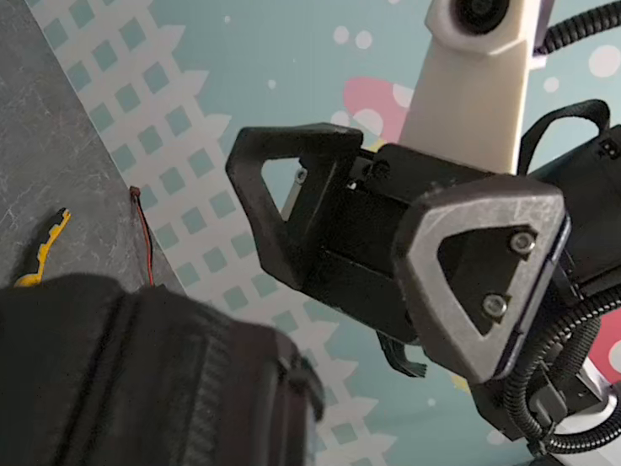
Looking through the camera, point (220, 420) is about 2.7 inches away.
The depth at point (221, 211) is 30.2 inches.
The camera's distance to point (420, 154) comes out to 9.5 inches.
In this image, the depth of point (65, 108) is roughly 26.3 inches.
